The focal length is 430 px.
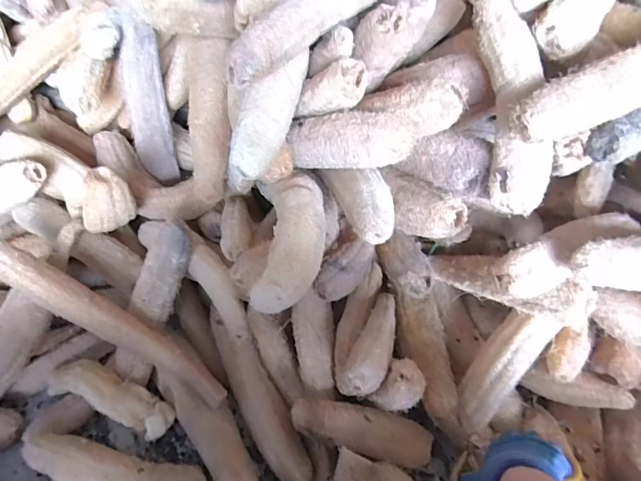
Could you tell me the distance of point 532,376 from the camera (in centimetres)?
74.1

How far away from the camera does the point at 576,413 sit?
726 millimetres

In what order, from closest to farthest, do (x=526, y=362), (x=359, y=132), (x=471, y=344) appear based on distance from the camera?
(x=359, y=132), (x=526, y=362), (x=471, y=344)

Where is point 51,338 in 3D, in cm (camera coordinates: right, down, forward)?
(-52.5, 19.2, 80.2)

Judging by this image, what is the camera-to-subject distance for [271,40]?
1.703 ft

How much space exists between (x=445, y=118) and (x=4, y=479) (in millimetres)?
913

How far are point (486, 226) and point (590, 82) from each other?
370mm

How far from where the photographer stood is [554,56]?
1.989 ft

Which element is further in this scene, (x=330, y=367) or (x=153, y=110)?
(x=153, y=110)

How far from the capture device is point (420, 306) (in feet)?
2.562

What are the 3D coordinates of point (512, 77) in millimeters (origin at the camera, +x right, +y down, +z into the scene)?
(245, -210, 574)

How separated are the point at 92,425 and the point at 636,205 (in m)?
1.096

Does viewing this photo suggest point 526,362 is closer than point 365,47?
No

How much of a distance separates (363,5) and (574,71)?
11.91 inches

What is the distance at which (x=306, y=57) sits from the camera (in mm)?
646

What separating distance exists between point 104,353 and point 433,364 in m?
0.612

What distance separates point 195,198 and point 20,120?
1.457 feet

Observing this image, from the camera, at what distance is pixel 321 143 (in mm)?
638

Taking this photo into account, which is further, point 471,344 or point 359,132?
point 471,344

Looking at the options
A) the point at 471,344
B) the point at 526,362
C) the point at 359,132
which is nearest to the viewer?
the point at 359,132

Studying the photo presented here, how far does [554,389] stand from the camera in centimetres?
71.2

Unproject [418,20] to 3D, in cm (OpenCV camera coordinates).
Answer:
(14.1, -32.2, 64.2)

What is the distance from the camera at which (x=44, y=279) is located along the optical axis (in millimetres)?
623
